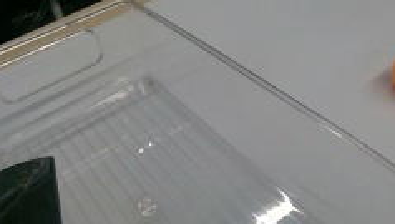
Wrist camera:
Need to know the nearer one: the point at 44,176 or the point at 35,126.
The point at 44,176.
Determine whether the point at 40,206 is located at a distance greater than 0.11 meters from the camera. Return a boolean.
False
Kindly provide the distance between the point at 44,176 and the point at 334,183. [m]
Around 0.212 meters.
In this picture, how far from the camera is the point at 65,125 in m?
Around 0.316 meters.
Can you tell how far the point at 210,219 is from the camera in m?
Around 0.232 meters.
Hey, which is nearer the camera, the point at 334,183 or the point at 48,213?
The point at 48,213.
What is the distance between the point at 40,206 and the point at 35,126, measured point to point in m?
Around 0.267 meters.
